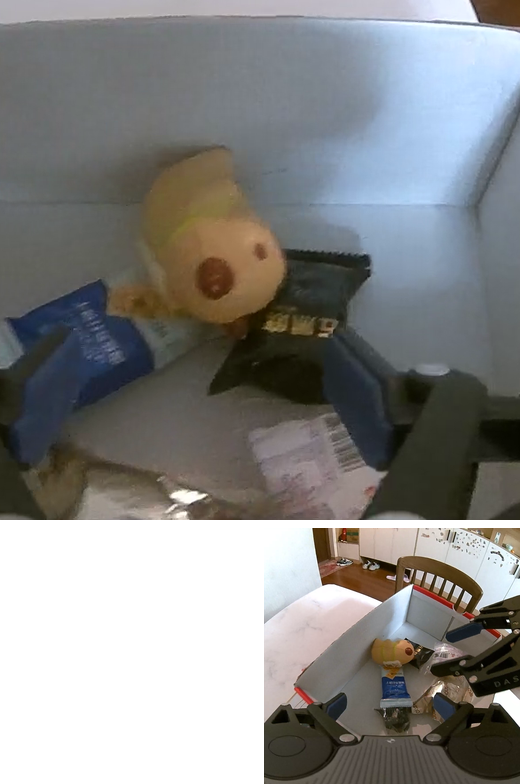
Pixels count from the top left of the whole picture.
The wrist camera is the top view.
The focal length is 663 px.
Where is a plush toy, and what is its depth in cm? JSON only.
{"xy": [209, 237], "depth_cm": 22.6}
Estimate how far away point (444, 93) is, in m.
0.237
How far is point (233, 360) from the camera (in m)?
0.235
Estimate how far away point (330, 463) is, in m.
0.199
